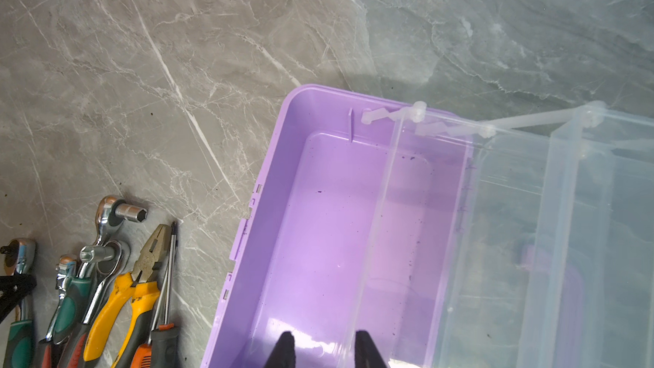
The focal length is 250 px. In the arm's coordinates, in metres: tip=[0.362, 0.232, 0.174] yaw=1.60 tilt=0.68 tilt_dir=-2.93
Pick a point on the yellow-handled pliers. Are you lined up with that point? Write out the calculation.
Yellow-handled pliers: at (134, 284)
Going straight down, the gripper lands at: (344, 289)
Gap right in the picture ≈ -0.222 m
Gap up in the picture ≈ 0.004 m
Picture right, in the arm's axes = (cos(yaw), sin(yaw)) = (cos(1.60), sin(1.60)) = (-0.029, 1.000)
Picture up, in the arm's axes = (-sin(yaw), cos(yaw)) = (-1.000, -0.029)
Move = gap right · picture right + gap up · picture up = -0.222 · (-0.029, 1.000) + 0.004 · (-1.000, -0.029) = (0.002, -0.222) m
New position = tip + move = (0.362, 0.232) + (0.002, -0.222) = (0.364, 0.010) m
Distance to move = √(0.002² + (-0.222)²) = 0.222 m
Lined up (within 0.02 m)? 0.222 ≥ 0.02, so no
